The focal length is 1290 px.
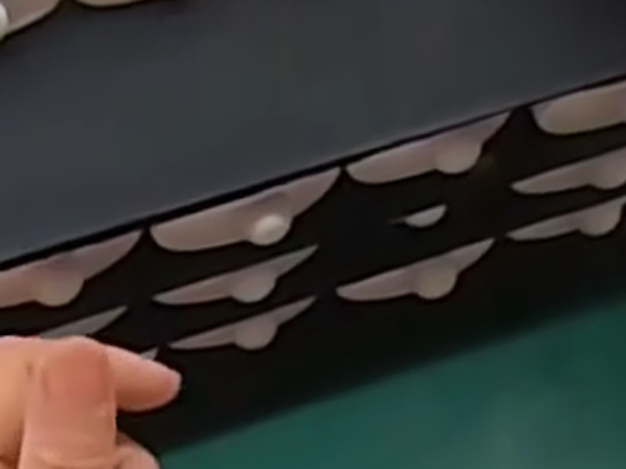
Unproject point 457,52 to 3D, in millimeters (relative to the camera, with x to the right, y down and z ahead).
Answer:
(43, -55, 387)

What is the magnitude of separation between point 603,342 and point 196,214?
142 millimetres

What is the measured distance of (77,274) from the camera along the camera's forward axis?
0.353 metres

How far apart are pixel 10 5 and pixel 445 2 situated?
0.133 metres

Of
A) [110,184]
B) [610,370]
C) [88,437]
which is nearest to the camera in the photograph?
[88,437]

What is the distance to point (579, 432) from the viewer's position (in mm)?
394

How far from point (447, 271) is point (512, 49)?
0.074m

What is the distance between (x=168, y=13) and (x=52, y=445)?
0.171 m

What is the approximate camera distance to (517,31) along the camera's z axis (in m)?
0.394

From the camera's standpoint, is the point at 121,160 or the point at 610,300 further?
the point at 610,300

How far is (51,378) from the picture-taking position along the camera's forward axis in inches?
10.90

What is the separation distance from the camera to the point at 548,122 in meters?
0.388

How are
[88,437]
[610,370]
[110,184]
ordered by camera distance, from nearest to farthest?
1. [88,437]
2. [110,184]
3. [610,370]

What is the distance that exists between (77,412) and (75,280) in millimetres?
81

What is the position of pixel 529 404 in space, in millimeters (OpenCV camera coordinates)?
(66, 52, 398)

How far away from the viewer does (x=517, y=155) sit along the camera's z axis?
0.403 meters

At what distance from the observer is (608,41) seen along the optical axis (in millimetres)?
393

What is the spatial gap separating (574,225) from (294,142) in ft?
0.366

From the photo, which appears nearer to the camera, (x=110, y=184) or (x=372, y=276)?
(x=110, y=184)

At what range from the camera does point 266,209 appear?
363 mm

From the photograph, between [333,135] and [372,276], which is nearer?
[333,135]

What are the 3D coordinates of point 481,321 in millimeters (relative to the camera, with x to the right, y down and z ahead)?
(55, 28, 420)

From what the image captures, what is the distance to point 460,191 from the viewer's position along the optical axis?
404mm
